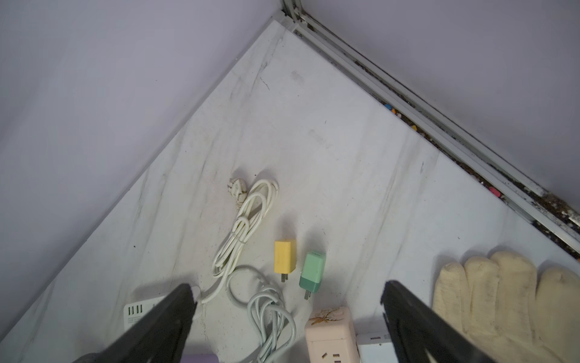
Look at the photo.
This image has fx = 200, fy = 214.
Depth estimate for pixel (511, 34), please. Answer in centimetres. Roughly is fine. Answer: Roughly 19 centimetres.
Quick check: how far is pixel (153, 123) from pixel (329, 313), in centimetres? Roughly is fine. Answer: Roughly 49 centimetres.
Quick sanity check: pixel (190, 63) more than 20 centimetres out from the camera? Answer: Yes.
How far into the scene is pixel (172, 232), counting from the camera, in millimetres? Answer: Roughly 427 millimetres.
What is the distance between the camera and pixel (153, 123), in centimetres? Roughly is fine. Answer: Roughly 45 centimetres.
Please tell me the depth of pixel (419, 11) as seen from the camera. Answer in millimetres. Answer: Roughly 249 millimetres.
